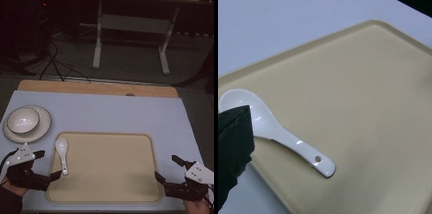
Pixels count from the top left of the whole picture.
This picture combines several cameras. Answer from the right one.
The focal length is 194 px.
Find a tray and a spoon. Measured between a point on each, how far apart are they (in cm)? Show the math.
Tray: pixel (389, 89), depth ≈ 29.2 cm
Spoon: pixel (274, 132), depth ≈ 19.9 cm
Offset across the image ≈ 15.6 cm
Depth offset = 29.2 - 19.9 = 9.3 cm
Straight-line distance = √(offset across the image² + depth offset²) = √(15.6² + 9.3²) = 18.2 cm
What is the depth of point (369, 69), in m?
0.32
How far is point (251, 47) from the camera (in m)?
0.30
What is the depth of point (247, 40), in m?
0.31
